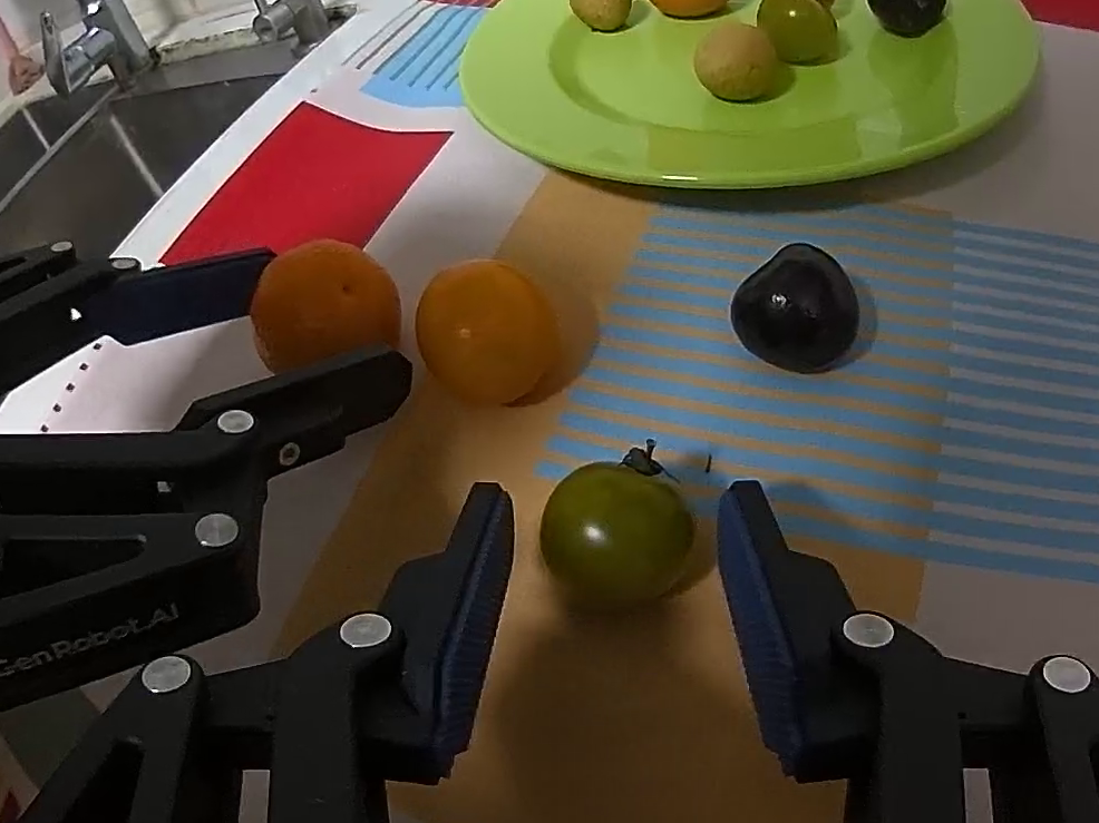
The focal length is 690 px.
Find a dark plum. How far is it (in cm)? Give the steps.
Pixel: (797, 309)
Opposite edges: (758, 268), (841, 361)
Size in pixels = √((841 − 758)² + (361 − 268)²) = 125 px
Real size ≈ 2.7 cm
Distance = focal length × real size / size in pixels = 690 × 2.7 / 125 = 14.9 cm
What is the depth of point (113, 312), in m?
0.136
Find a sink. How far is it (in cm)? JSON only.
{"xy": [81, 153], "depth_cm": 44.7}
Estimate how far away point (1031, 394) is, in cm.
13.3
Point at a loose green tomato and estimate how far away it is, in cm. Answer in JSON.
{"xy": [619, 531], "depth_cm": 11.1}
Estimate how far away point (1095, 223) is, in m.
0.160
